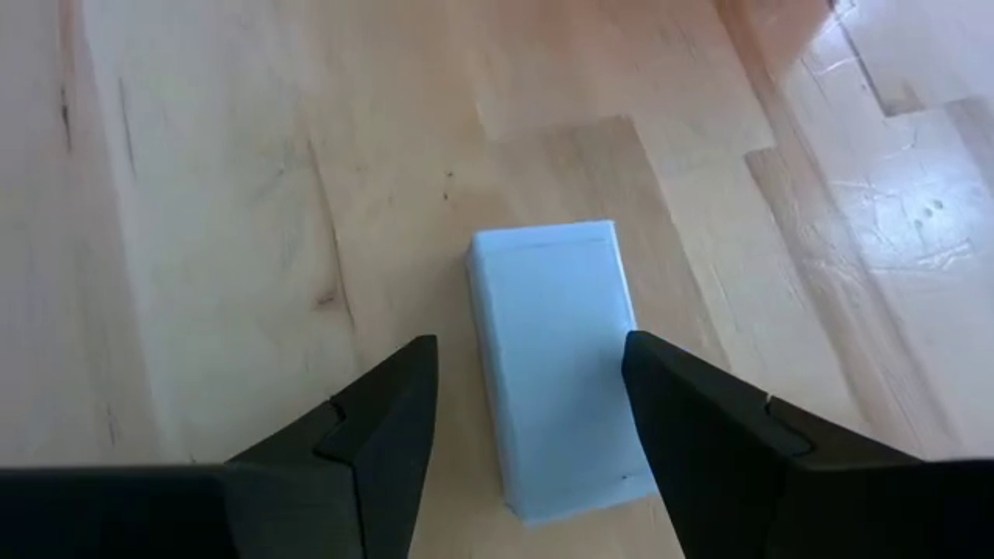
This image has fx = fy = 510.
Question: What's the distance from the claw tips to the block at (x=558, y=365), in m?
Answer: 0.005

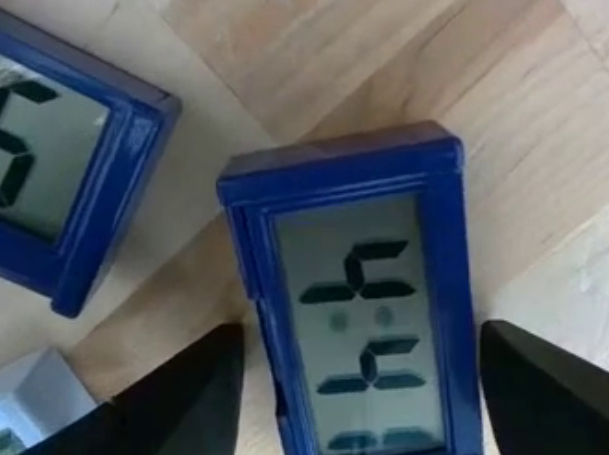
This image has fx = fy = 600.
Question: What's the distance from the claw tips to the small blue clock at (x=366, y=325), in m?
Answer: 0.014

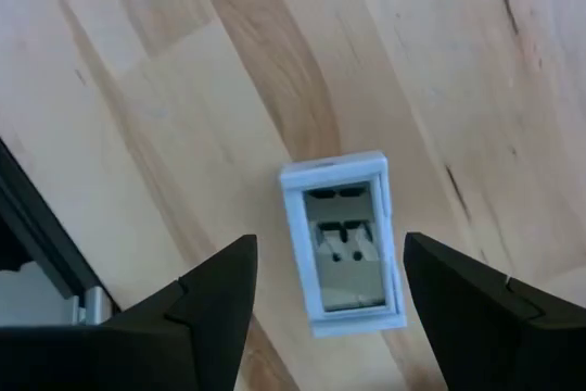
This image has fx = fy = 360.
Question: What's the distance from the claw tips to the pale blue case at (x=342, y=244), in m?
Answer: 0.013

